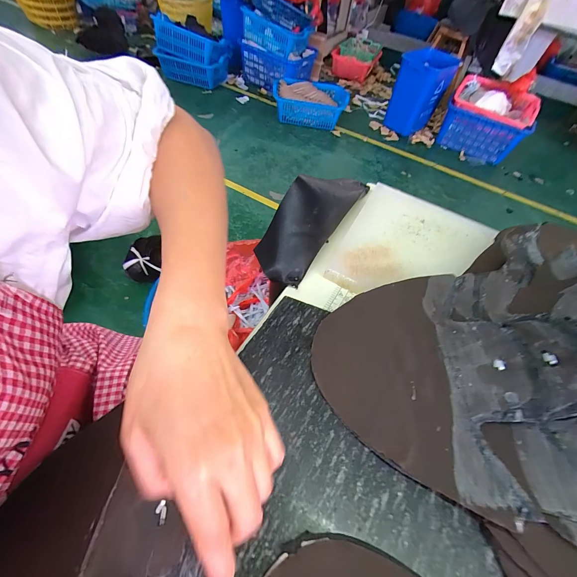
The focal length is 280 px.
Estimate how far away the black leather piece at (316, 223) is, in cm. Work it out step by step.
Edge pixels: (348, 179), (272, 281)
True size ≈ 16.3 cm
Size in pixels = √((348 − 272)² + (281 − 179)²) = 127 px
Distance from the camera = focal length × true size ÷ size in pixels = 280 × 16.3 ÷ 127 = 35.9 cm
